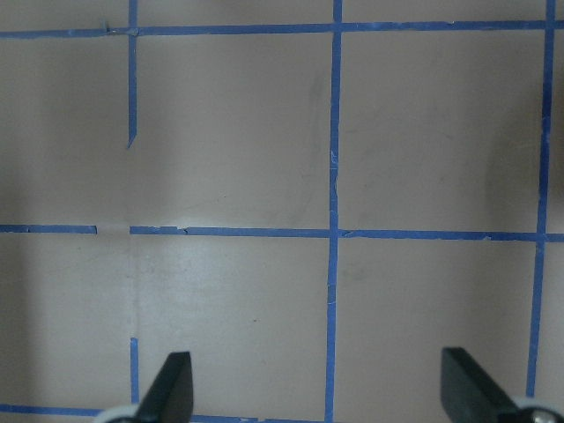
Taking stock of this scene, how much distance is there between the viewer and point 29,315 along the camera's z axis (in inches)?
20.51

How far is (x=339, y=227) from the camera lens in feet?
1.58

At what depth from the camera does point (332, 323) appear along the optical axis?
0.49m

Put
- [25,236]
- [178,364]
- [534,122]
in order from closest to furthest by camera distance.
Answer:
1. [178,364]
2. [534,122]
3. [25,236]

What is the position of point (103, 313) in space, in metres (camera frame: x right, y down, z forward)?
(-0.226, 0.128, 0.513)

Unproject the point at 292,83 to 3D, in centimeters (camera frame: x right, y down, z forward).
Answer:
(1.0, -14.8, 47.4)

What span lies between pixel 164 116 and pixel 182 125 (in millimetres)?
25

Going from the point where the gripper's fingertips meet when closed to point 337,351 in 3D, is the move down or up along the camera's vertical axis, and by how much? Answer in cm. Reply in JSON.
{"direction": "down", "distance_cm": 11.1}

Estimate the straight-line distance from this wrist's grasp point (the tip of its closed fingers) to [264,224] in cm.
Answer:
33.3

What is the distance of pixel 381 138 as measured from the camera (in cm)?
47.1

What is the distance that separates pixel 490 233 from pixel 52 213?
526 mm

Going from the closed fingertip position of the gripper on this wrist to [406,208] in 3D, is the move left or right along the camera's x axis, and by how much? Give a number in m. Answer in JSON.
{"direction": "right", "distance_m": 0.130}

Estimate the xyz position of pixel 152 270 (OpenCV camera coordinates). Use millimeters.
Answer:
(-162, 72, 503)

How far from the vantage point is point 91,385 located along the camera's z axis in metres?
0.52

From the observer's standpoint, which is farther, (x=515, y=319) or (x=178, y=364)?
(x=515, y=319)

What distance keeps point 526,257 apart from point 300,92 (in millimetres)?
323

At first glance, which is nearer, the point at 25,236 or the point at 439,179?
the point at 439,179

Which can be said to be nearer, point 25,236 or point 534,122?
point 534,122

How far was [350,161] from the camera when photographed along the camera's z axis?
0.48m

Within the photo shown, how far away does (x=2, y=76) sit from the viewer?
0.50m

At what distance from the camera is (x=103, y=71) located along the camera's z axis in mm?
490

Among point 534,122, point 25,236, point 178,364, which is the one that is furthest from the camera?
point 25,236

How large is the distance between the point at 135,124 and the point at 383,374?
42.3cm

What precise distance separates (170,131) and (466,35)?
0.35 meters

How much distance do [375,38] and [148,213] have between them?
33.6 cm

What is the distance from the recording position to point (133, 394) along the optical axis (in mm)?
518

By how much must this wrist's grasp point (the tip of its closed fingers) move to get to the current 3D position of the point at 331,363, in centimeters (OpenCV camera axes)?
(4.6, 12.6, 33.6)
